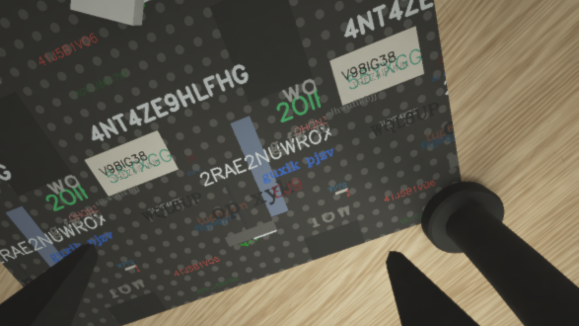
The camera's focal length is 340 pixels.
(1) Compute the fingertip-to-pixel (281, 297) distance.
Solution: 38.8 centimetres
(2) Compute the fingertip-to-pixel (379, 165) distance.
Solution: 31.9 centimetres
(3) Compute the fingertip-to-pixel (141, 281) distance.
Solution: 38.3 centimetres
